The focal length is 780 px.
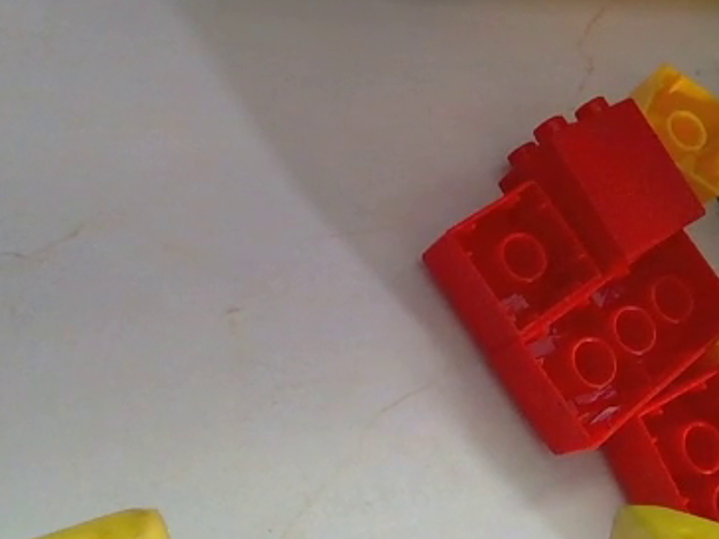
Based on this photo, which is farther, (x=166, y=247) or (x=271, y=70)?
(x=271, y=70)

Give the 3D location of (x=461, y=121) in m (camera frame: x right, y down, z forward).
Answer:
(0.030, -0.044, 0.231)

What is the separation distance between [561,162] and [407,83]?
5.6 centimetres

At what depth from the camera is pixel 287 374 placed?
7.59 inches

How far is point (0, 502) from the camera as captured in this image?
0.549 feet

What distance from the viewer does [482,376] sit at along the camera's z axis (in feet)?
0.68

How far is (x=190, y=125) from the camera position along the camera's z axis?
0.676 feet

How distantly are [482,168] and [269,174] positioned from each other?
6.3 cm

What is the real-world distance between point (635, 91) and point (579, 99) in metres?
0.02

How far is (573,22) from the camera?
25.5 centimetres

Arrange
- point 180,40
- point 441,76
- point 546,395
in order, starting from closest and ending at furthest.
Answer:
point 546,395 < point 180,40 < point 441,76

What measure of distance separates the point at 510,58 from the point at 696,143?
0.06 meters

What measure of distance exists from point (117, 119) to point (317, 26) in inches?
2.55

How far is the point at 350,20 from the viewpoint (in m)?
0.23

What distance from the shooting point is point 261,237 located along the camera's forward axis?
202 millimetres

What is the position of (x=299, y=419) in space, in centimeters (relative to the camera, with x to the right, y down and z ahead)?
(-1.5, 3.6, 19.0)

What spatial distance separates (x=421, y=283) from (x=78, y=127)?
0.320 feet

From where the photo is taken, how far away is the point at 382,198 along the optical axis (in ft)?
0.71

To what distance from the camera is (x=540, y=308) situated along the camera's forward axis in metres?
0.19

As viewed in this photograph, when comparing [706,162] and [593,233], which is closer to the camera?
[593,233]

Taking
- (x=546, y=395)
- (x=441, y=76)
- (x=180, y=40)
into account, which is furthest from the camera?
(x=441, y=76)

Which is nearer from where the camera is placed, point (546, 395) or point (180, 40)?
point (546, 395)

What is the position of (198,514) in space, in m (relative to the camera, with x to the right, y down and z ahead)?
(-0.036, 0.055, 0.177)
